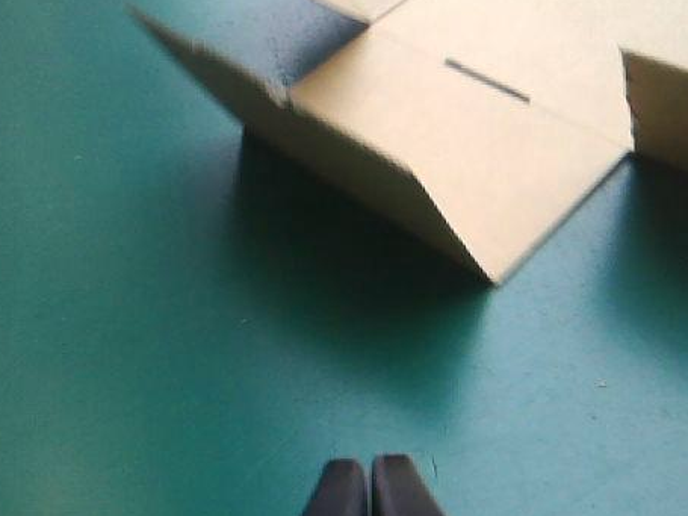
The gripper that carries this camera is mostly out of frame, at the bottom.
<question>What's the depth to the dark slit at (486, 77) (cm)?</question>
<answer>That's 41.4 centimetres.</answer>
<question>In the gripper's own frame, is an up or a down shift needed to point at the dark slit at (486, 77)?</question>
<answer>It's up in the gripper's frame.</answer>
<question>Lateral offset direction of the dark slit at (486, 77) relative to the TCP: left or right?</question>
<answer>I'd say right.</answer>
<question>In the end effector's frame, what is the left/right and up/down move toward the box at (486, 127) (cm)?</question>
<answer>Shift 6.7 centimetres right and 2.6 centimetres up.</answer>
